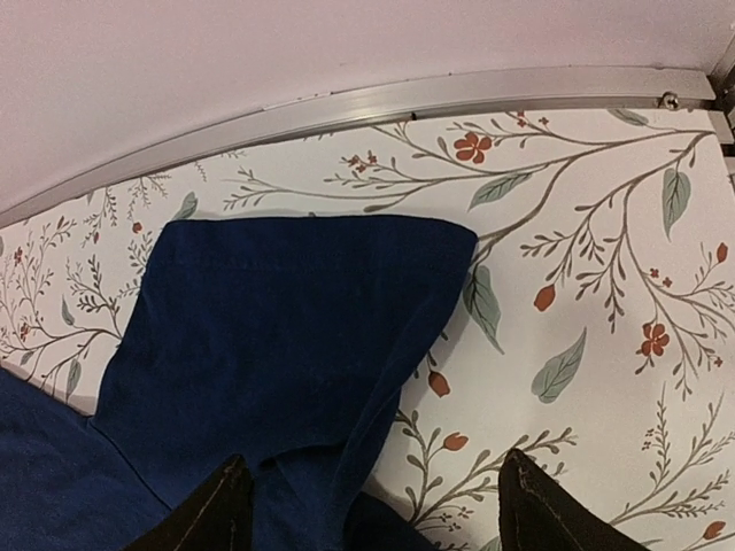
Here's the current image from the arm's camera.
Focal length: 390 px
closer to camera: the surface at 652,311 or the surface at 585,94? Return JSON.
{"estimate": "surface at 652,311"}
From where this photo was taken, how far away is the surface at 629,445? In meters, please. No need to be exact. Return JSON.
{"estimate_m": 0.12}
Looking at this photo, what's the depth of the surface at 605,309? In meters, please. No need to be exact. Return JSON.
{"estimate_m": 0.13}
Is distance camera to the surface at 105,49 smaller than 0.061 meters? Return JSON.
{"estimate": false}
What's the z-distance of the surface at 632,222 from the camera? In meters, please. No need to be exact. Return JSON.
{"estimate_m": 0.13}
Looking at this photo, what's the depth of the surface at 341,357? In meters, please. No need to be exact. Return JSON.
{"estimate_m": 0.15}
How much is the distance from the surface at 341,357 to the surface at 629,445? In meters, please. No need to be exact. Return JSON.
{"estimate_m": 0.12}
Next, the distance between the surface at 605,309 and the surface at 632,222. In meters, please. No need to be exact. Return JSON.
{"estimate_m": 0.04}
